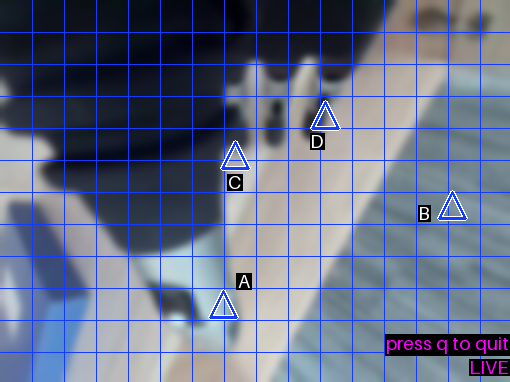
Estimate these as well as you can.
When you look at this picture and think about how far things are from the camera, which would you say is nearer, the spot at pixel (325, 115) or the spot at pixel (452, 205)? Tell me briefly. The spot at pixel (325, 115), it seems.
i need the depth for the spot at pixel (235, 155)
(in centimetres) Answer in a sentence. The camera is 17.2 cm from the spot at pixel (235, 155).
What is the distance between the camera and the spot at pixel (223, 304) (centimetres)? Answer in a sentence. I'd say 8.2 cm.
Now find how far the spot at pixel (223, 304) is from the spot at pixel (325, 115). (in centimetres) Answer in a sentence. I'd say 12.4 cm.
